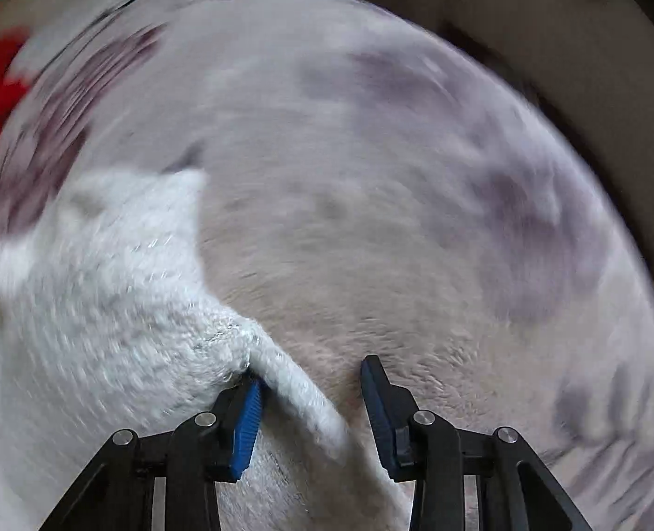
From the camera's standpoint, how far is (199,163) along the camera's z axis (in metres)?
0.159

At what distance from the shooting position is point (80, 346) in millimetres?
112

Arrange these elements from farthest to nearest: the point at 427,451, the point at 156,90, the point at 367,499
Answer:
the point at 156,90 > the point at 367,499 > the point at 427,451

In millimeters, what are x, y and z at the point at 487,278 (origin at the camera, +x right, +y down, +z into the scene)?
(77, 5, 126)

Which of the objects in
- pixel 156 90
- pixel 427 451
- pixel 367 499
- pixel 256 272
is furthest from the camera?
pixel 156 90

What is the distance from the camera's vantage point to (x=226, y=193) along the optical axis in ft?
0.485

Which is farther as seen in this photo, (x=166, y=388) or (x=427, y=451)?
(x=166, y=388)

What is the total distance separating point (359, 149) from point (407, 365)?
114 millimetres

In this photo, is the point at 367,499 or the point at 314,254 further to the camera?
the point at 314,254

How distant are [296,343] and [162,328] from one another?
0.063 metres

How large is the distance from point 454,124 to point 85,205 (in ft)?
0.835

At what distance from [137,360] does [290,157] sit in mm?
132

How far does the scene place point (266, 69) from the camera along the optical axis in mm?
188

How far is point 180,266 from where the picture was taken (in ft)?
0.428

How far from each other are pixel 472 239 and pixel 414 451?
105 millimetres

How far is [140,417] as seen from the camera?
9.8 centimetres

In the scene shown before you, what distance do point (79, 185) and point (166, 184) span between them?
9.5 cm

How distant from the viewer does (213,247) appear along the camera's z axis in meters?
0.137

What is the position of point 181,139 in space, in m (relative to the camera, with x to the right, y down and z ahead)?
(-0.099, -0.089, 0.170)

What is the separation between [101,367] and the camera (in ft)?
0.358

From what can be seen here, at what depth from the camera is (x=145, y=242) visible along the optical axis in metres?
0.135

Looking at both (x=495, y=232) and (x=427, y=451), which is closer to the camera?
(x=427, y=451)

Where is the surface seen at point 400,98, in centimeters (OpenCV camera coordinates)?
(4.9, -11.1, 16.5)
